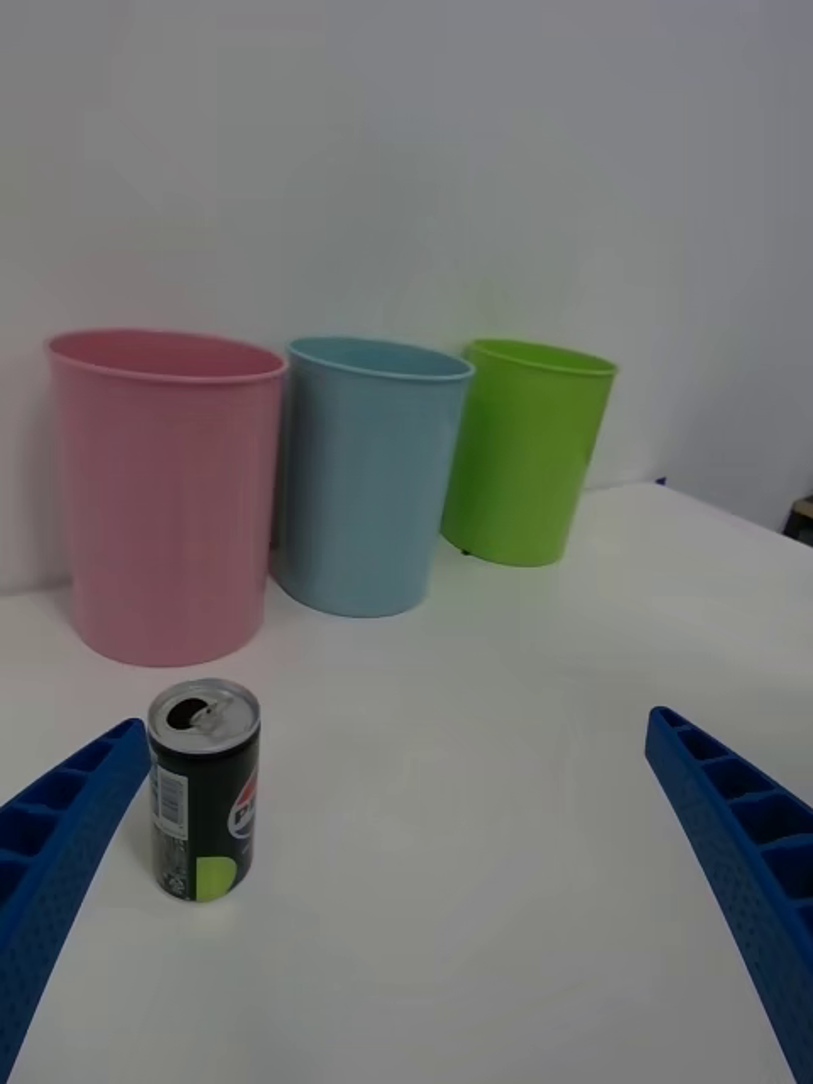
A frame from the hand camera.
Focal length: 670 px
Can you estimate how long the pink bin seen at (168, 471) is? Roughly is fine.
about 26cm
Compute the norm of the vector from the light blue bin seen at (368, 449) to the can seen at (204, 751). Roughly is fine.
about 30cm
Does the can seen at (204, 751) measure less than 2.2cm from side to side?
no
